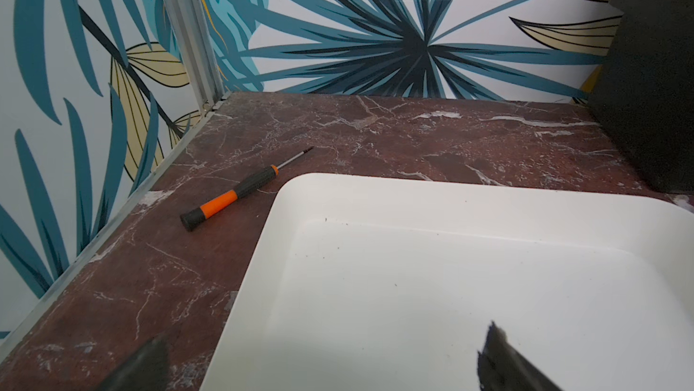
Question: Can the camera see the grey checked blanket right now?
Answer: no

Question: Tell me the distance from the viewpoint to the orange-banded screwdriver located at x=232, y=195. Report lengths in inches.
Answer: ~11.3 in

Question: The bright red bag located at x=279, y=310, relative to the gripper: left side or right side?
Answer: bright red bag not visible

